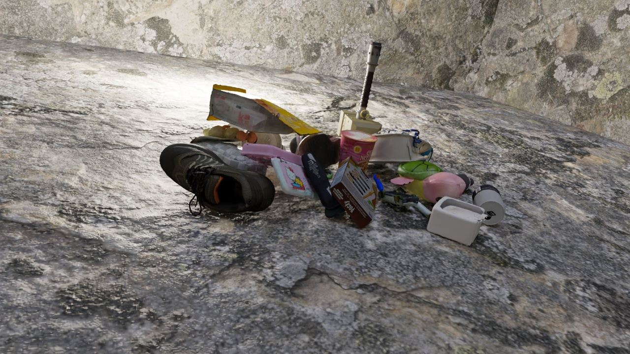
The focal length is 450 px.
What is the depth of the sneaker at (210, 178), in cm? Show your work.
Opposite edges: (160, 154), (270, 205)
Physical span parallel to the image plane ≈ 22.2 cm
Apparent span = √((270 - 160)² + (205 - 154)²) = 121 px
Distance from the camera = focal length × physical span / apparent span = 450 × 22.2 / 121 = 82.6 cm
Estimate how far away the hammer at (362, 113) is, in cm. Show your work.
Opposite edges: (372, 41), (372, 134)
Physical span parallel to the image plane ≈ 30.2 cm
Apparent span = 134 - 41 = 93 px
Distance from the camera = focal length × physical span / apparent span = 450 × 30.2 / 93 = 146.1 cm
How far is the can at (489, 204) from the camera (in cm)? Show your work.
Opposite edges: (480, 185), (498, 222)
Physical span parallel to the image plane ≈ 9.4 cm
Apparent span = √((498 - 480)² + (222 - 185)²) = 41 px
Distance from the camera = focal length × physical span / apparent span = 450 × 9.4 / 41 = 103.2 cm
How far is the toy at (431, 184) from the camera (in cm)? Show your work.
Opposite edges: (398, 166), (466, 189)
Physical span parallel to the image plane ≈ 17.5 cm
Apparent span = √((466 - 398)² + (189 - 166)²) = 72 px
Distance from the camera = focal length × physical span / apparent span = 450 × 17.5 / 72 = 109.4 cm
